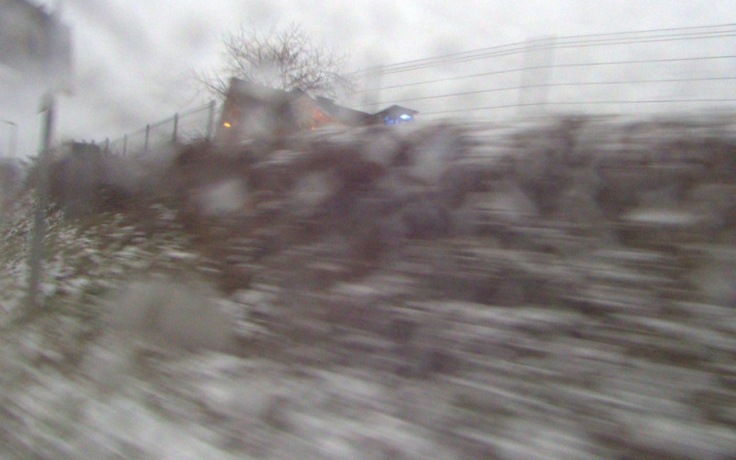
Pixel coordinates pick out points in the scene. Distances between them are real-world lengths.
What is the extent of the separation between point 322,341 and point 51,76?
503 cm

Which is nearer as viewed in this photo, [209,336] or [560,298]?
[560,298]

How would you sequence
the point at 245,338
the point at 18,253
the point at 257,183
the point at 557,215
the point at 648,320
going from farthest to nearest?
the point at 18,253, the point at 257,183, the point at 245,338, the point at 557,215, the point at 648,320

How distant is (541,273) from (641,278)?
0.62 metres

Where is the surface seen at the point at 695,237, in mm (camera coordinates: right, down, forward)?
(2096, 43, 3563)

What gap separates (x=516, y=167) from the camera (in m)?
4.70

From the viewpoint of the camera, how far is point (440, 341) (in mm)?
3629

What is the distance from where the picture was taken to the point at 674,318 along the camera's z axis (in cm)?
320

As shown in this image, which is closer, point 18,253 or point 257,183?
point 257,183

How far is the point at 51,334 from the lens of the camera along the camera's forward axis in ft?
18.3

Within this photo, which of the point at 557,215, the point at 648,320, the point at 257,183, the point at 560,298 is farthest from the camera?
the point at 257,183

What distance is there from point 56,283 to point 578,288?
6831mm

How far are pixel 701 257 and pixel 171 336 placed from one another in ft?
13.4

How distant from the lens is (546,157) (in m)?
4.60

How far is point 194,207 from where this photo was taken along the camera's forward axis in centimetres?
697

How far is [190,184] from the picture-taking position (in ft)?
27.0

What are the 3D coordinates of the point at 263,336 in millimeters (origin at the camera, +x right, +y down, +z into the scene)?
(-834, 817, 4451)

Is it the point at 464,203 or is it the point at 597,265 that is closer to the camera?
the point at 597,265

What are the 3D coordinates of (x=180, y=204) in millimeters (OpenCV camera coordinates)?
(-2648, -343, 8002)

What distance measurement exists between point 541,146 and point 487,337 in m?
1.85

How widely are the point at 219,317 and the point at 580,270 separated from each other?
9.76ft

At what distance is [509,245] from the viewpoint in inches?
163

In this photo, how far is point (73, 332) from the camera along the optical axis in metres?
5.37
